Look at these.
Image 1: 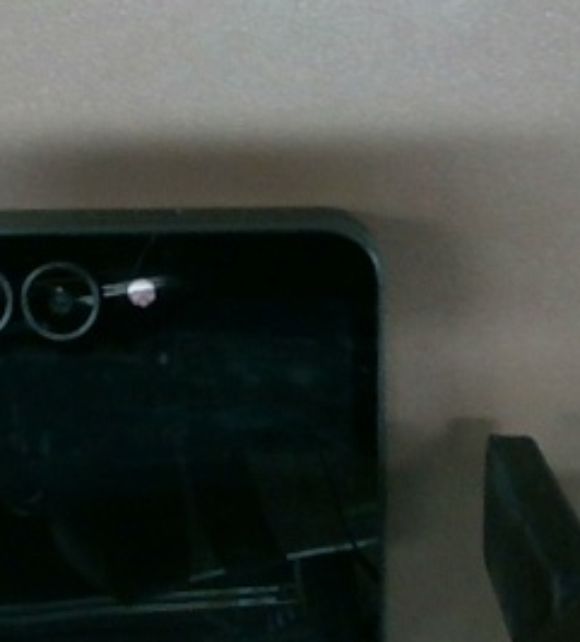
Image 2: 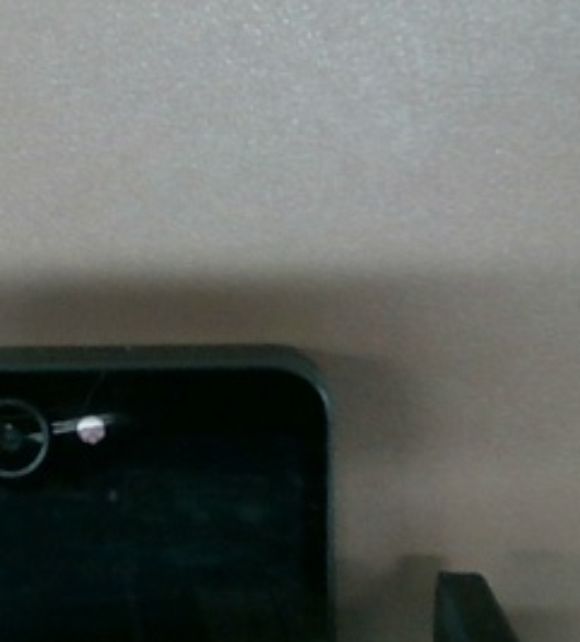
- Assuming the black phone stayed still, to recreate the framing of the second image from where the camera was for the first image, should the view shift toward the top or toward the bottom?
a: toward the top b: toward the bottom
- a
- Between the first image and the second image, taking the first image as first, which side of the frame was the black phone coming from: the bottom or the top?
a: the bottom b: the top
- b
